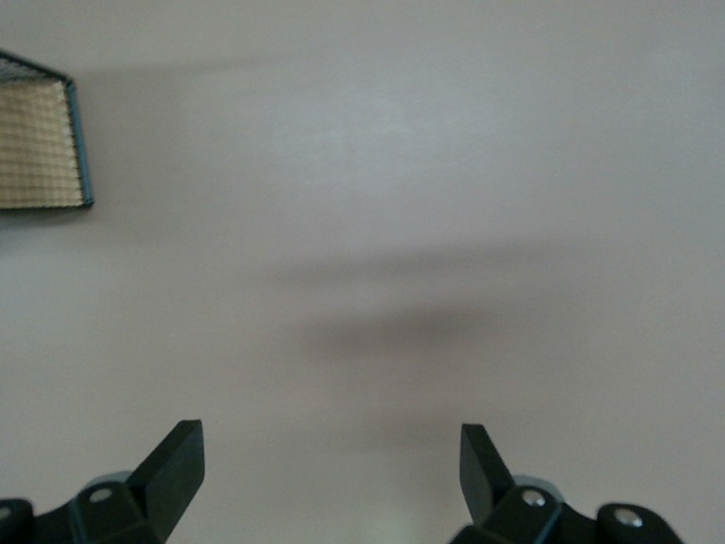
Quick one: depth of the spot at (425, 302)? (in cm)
56.1 centimeters

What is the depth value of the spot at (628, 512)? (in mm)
96 millimeters

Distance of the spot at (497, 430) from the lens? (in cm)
58.9 centimeters

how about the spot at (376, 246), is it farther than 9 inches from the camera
yep

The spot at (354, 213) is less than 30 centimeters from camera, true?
nope

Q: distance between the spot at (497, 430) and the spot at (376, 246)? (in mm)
298 millimeters

